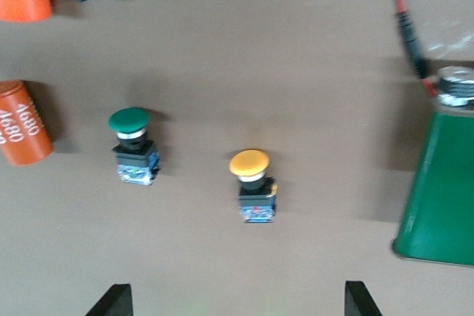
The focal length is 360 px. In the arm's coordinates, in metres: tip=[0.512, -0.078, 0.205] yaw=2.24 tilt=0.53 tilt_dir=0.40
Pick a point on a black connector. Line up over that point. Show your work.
Black connector: at (413, 48)
Spot straight below the gripper: (285, 93)
Gap right in the image: about 0.106 m
Gap up in the image: about 0.047 m
Image right, in the arm's axes = (cos(yaw), sin(yaw)) = (cos(2.24), sin(2.24)) = (-0.620, 0.784)
Image up, in the arm's axes = (-sin(yaw), cos(yaw)) = (-0.784, -0.620)
Move = gap right * image right + gap up * image up = 0.106 * (-0.620, 0.784) + 0.047 * (-0.784, -0.620) = (-0.103, 0.054) m
Target = tip + move = (0.512, -0.078) + (-0.103, 0.054) = (0.409, -0.024) m
Length of the move = sqrt((-0.103)^2 + 0.054^2) = 0.116 m
Already lined up (within 0.02 m)? 0.116 >= 0.02, so no
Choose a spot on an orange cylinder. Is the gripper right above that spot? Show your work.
Orange cylinder: at (5, 105)
Spot straight below the gripper: (285, 93)
Gap right in the image: about -0.271 m
Gap up in the image: about -0.007 m
Image right, in the arm's axes = (cos(yaw), sin(yaw)) = (cos(2.24), sin(2.24)) = (-0.620, 0.784)
Image up, in the arm's axes = (-sin(yaw), cos(yaw)) = (-0.784, -0.620)
Move = gap right * image right + gap up * image up = -0.271 * (-0.620, 0.784) + (-0.007) * (-0.784, -0.620) = (0.174, -0.208) m
Target = tip + move = (0.512, -0.078) + (0.174, -0.208) = (0.686, -0.286) m
Length of the move = sqrt(0.174^2 + (-0.208)^2) = 0.271 m
Lined up (within 0.02 m)? 0.271 >= 0.02, so no
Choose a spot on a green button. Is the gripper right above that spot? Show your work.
Green button: at (127, 121)
Spot straight below the gripper: (285, 93)
Gap right in the image: about -0.154 m
Gap up in the image: about -0.025 m
Image right, in the arm's axes = (cos(yaw), sin(yaw)) = (cos(2.24), sin(2.24)) = (-0.620, 0.784)
Image up, in the arm's axes = (-sin(yaw), cos(yaw)) = (-0.784, -0.620)
Move = gap right * image right + gap up * image up = -0.154 * (-0.620, 0.784) + (-0.025) * (-0.784, -0.620) = (0.115, -0.105) m
Target = tip + move = (0.512, -0.078) + (0.115, -0.105) = (0.627, -0.183) m
Length of the move = sqrt(0.115^2 + (-0.105)^2) = 0.156 m
Lined up (within 0.02 m)? 0.156 >= 0.02, so no
